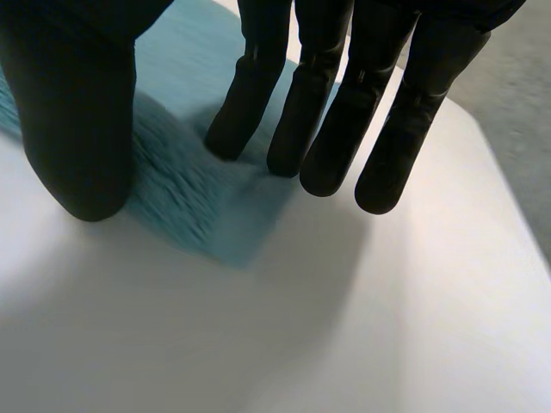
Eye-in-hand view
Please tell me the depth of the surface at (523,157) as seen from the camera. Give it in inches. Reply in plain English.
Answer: The surface at (523,157) appears at a camera distance of 23.0 in.
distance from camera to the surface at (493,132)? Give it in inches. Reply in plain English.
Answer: From the lens, the surface at (493,132) is about 22.8 in away.
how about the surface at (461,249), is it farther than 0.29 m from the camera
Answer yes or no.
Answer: no
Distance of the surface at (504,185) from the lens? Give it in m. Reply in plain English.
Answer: The z-distance from the camera to the surface at (504,185) is 0.348 m.
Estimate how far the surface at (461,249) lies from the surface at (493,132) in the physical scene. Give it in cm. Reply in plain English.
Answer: The distance separating the surface at (493,132) and the surface at (461,249) is roughly 47.6 cm.
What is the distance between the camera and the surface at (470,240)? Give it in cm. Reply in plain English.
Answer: In this image, the depth of the surface at (470,240) is roughly 22.5 cm.
